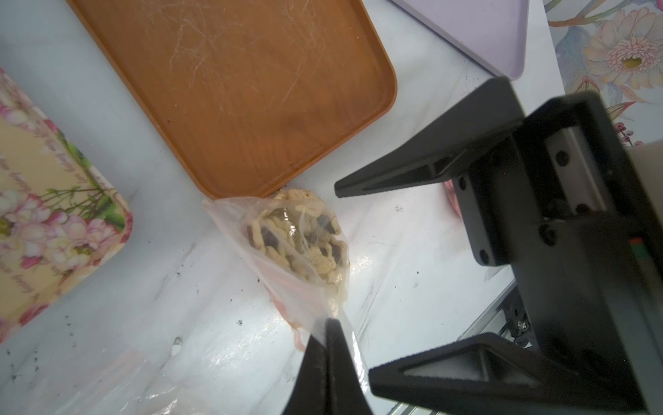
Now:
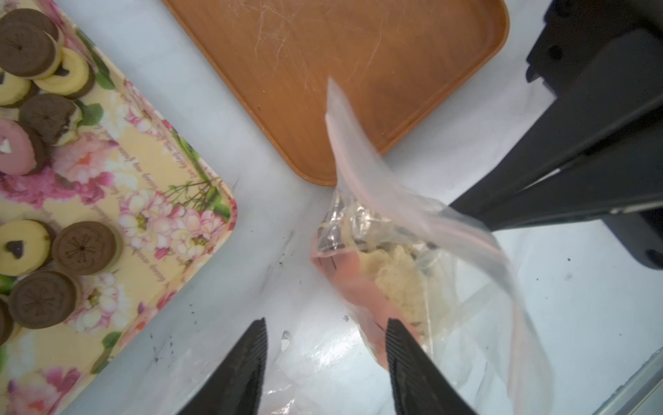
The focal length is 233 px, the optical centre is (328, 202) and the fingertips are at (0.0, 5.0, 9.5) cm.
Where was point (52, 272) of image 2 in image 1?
out of view
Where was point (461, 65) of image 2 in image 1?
[361, 116]
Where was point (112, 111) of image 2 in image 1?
out of view
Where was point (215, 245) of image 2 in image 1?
[104, 256]
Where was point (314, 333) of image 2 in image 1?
[207, 337]
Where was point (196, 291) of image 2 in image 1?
[75, 302]
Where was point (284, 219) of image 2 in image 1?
[186, 231]
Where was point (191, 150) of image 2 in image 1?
[81, 157]
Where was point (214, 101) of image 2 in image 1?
[115, 107]
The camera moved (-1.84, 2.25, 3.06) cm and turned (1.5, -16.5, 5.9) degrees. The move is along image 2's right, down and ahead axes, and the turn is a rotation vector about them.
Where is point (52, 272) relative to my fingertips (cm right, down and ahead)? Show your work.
Match in image 1: out of view, so can't triangulate
Depth: about 13.6 cm
Right of the camera: about -16.2 cm
Down from the camera: about 3.9 cm
Offset = (right, down, depth) - fingertips = (-16.2, 3.9, 13.6) - (0.0, 5.0, 9.5) = (-16.2, -1.1, 4.1) cm
Between the fingers? no
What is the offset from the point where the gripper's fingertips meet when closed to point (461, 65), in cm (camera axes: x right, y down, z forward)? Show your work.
Match in image 1: (361, 116)
Lens distortion: small
Without the rotation = (361, 116) rotated by (-1.5, 16.5, -5.9) degrees = (424, 109)
Parallax in y = 109 - 65 = 44 px
Pixels from centre = 109 - 202 = -93 px
Depth = (focal length * move down - pixels from centre * move ahead) / parallax = (233 * 2.25 - (-93) * 3.06) / 44 = (524.25 - (-284.58)) / 44 = 808.83 / 44 = 18.4 cm
Right of the camera: about 10.6 cm
Down from the camera: about -10.1 cm
Offset = (right, down, depth) - fingertips = (10.6, -10.1, 18.4) - (0.0, 5.0, 9.5) = (10.6, -15.1, 8.9) cm
Between the fingers? no
